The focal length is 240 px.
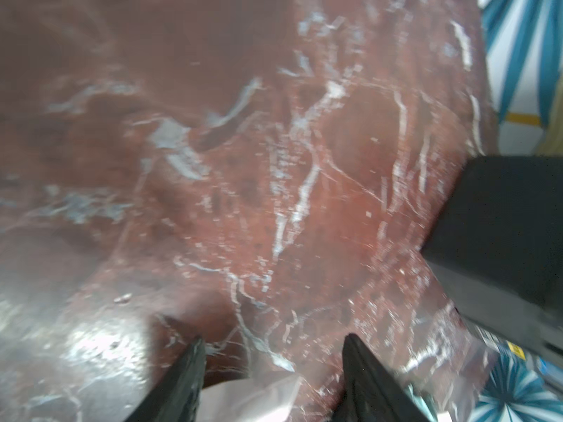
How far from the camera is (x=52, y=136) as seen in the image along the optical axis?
0.089 metres

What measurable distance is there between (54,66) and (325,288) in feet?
0.660

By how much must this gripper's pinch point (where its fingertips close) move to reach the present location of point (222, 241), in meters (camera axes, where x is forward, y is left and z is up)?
(0.043, 0.032, 0.033)

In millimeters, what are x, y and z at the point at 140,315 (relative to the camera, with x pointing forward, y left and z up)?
(121, 74, -51)

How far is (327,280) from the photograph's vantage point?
0.200 metres

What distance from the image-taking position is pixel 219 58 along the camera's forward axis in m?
0.116

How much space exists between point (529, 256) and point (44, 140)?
337 mm

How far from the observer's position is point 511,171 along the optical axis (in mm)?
257

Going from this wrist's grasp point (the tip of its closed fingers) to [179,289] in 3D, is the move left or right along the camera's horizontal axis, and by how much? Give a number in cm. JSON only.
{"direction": "left", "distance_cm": 5.4}

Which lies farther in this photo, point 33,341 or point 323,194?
point 323,194

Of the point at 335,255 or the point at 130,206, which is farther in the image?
the point at 335,255

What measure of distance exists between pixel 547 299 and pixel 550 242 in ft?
0.165

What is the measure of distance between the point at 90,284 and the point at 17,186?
4.6 cm

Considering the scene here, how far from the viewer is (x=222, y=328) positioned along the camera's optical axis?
151mm

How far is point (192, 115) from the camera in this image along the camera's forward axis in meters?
0.115

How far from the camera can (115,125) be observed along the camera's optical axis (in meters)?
0.099

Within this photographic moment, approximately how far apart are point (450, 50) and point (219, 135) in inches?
9.51

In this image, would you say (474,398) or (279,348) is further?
(474,398)

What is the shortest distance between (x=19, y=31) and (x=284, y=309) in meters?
0.187

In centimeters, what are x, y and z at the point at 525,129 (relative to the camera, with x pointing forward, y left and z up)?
(34.4, -34.5, 10.8)

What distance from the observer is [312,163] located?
0.163 m

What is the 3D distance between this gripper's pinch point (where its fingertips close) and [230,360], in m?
0.085

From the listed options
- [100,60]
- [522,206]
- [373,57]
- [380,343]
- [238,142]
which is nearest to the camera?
[100,60]

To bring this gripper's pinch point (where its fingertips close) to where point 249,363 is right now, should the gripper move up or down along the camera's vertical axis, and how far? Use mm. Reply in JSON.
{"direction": "down", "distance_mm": 53}

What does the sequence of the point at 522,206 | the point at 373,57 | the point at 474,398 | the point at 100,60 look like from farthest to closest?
the point at 474,398 > the point at 522,206 > the point at 373,57 > the point at 100,60

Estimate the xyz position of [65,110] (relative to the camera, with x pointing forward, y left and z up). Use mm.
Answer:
(89, 84, 37)

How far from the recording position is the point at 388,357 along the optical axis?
29.6 cm
